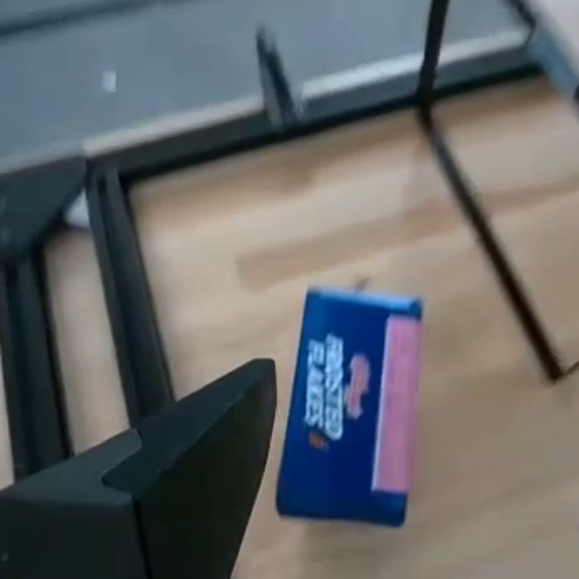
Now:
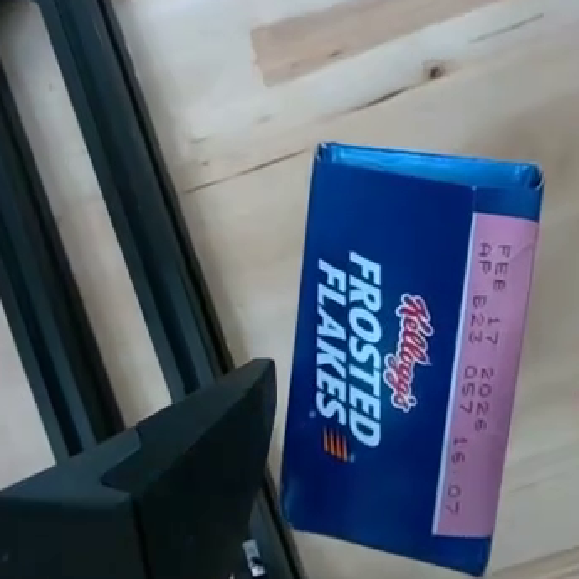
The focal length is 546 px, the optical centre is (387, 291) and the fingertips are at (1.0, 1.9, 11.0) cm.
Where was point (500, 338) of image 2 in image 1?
[406, 378]
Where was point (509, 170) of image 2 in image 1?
[406, 301]
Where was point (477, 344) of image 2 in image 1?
[393, 381]
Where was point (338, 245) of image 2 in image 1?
[320, 332]
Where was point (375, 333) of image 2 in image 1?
[339, 376]
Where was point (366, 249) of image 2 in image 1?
[335, 333]
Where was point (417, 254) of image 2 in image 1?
[361, 335]
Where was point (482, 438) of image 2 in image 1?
[400, 431]
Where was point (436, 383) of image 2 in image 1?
[372, 401]
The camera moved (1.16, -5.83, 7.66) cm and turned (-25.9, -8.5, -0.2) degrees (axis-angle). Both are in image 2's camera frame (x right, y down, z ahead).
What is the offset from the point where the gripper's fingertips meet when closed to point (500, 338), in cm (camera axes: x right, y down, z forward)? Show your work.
Match in image 1: (406, 378)
Lens distortion: small
With the camera's turn undone = (406, 378) rotated by (25.9, 8.5, 0.2) degrees = (492, 125)
Disparity in y = 125 - 338 = -213 px
Pixels from centre = 125 - 291 = -166 px
Depth = (focal length × move down - pixels from centre × move ahead) / disparity = (546 × (-5.83) - (-166) × 7.66) / (-213) = (-3183.18 - (-1271.56)) / (-213) = -1911.62 / (-213) = 9.0 cm
Right of the camera = (x - centre x) × depth / focal length = (500 - 387) × 9.0 / 546 = 1.9 cm
Down from the camera = (y - centre y) × depth / focal length = (338 - 291) × 9.0 / 546 = 0.8 cm
Offset = (right, down, depth) - fingertips = (1.9, 0.8, 9.0) - (1.0, 1.9, 11.0) = (0.9, -1.1, -2.0) cm
Would the fingertips close on that exact spot? maybe
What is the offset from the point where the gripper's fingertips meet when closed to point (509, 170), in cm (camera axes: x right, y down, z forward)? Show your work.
Match in image 1: (406, 301)
Lens distortion: small
With the camera's turn undone = (406, 301) rotated by (25.9, 8.5, 0.2) degrees = (496, 36)
Disparity in y = 36 - 170 = -134 px
Pixels from centre = 36 - 291 = -255 px
Depth = (focal length × move down - pixels from centre × move ahead) / disparity = (546 × (-5.83) - (-255) × 7.66) / (-134) = (-3183.18 - (-1953.3)) / (-134) = -1229.88 / (-134) = 9.2 cm
Right of the camera = (x - centre x) × depth / focal length = (509 - 387) × 9.2 / 546 = 2.1 cm
Down from the camera = (y - centre y) × depth / focal length = (170 - 291) × 9.2 / 546 = -2.0 cm
Offset = (right, down, depth) - fingertips = (2.1, -2.0, 9.2) - (1.0, 1.9, 11.0) = (1.1, -3.9, -1.8) cm
Would the fingertips close on that exact spot? no
